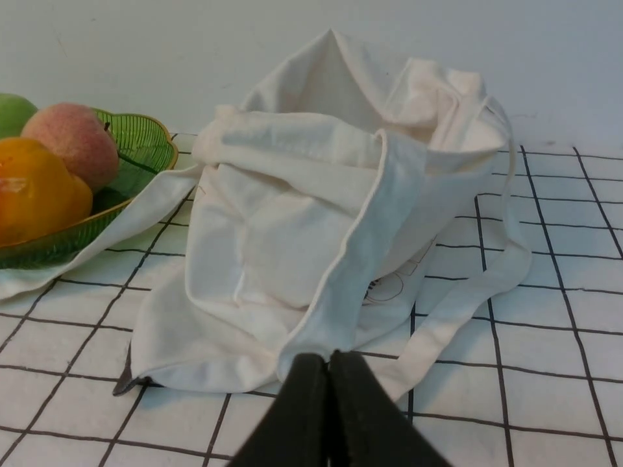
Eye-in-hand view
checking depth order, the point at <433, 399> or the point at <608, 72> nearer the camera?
point at <433, 399>
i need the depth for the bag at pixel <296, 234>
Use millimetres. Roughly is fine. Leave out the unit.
312
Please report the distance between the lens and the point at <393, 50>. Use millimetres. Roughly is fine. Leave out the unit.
517
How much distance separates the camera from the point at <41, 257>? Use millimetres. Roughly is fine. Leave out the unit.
400
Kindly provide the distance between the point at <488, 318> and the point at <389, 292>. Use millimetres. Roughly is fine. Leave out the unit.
63
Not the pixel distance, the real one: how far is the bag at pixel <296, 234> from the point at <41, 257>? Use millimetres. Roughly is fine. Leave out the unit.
198
